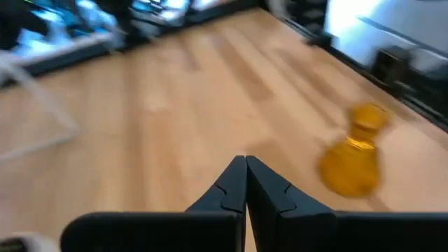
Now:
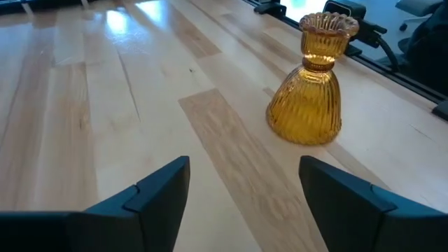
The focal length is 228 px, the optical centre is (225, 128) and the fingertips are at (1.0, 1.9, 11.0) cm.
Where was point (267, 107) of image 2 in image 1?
[317, 158]
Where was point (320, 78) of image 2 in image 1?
[363, 149]
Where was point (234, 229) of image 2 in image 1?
out of view
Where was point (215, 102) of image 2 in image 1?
[273, 152]
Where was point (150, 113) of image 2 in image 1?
[221, 160]
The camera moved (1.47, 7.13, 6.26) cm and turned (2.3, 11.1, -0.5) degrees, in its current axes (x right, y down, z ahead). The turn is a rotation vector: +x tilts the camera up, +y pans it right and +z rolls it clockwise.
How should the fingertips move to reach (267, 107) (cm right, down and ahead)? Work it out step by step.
In image 1: (317, 158)
Lens distortion: small
Without the rotation = (317, 158) rotated by (-2.3, -11.1, 0.5) degrees = (269, 166)
Shift in y = 166 - 107 = 59 px
Pixels from centre = 166 - 128 = 38 px
Depth = (focal length * move down - pixels from centre * move ahead) / shift = (228 * 7.13 - 38 * 6.26) / 59 = (1625.64 - 237.88) / 59 = 1387.76 / 59 = 23.5 cm
Right of the camera = (x - centre x) * depth / focal length = (267 - 225) * 23.5 / 228 = 4.3 cm
Down from the camera = (y - centre y) * depth / focal length = (107 - 128) * 23.5 / 228 = -2.2 cm
Offset = (right, down, depth) - fingertips = (4.3, -2.2, 23.5) - (1.0, 1.9, 11.0) = (3.3, -4.1, 12.5) cm
Would closing now pinch that exact spot? no
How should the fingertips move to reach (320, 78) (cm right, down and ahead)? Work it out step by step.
In image 1: (363, 149)
Lens distortion: small
Without the rotation = (363, 149) rotated by (-2.3, -11.1, 0.5) degrees = (309, 157)
Shift in y = 157 - 78 = 79 px
Pixels from centre = 157 - 128 = 29 px
Depth = (focal length * move down - pixels from centre * move ahead) / shift = (228 * 7.13 - 29 * 6.26) / 79 = (1625.64 - 181.54) / 79 = 1444.1 / 79 = 18.3 cm
Right of the camera = (x - centre x) * depth / focal length = (320 - 225) * 18.3 / 228 = 7.6 cm
Down from the camera = (y - centre y) * depth / focal length = (78 - 128) * 18.3 / 228 = -4.0 cm
Offset = (right, down, depth) - fingertips = (7.6, -4.0, 18.3) - (1.0, 1.9, 11.0) = (6.6, -5.9, 7.3) cm
Would closing now pinch that exact spot? no
